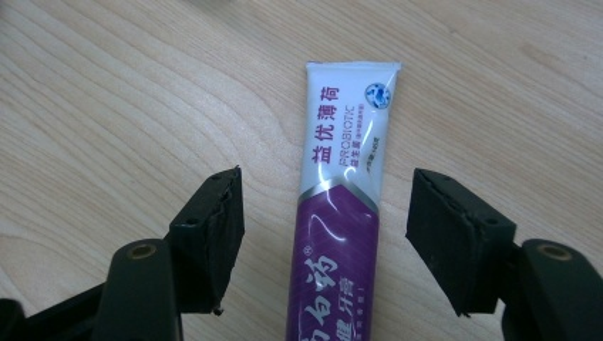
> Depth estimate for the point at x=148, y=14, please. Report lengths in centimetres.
17.5 cm
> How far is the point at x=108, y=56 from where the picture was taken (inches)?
6.7 in
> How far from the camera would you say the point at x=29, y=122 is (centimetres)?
16.4 cm
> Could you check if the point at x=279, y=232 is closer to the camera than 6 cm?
No
